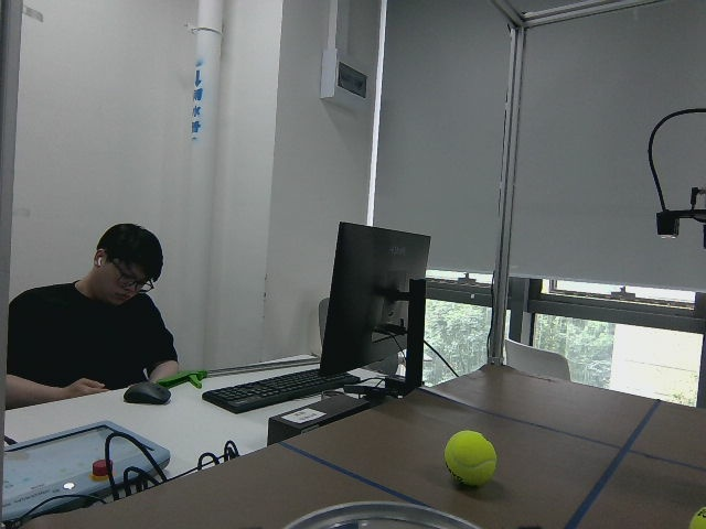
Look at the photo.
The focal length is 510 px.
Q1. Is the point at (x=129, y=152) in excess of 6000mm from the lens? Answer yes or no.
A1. no

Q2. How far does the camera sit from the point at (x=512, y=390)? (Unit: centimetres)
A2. 113.5cm

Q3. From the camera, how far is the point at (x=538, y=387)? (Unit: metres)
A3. 1.182m

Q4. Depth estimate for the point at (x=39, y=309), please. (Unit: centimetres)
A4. 150.9cm

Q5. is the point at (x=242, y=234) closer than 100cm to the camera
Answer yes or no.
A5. no

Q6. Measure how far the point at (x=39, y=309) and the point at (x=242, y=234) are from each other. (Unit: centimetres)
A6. 112.4cm

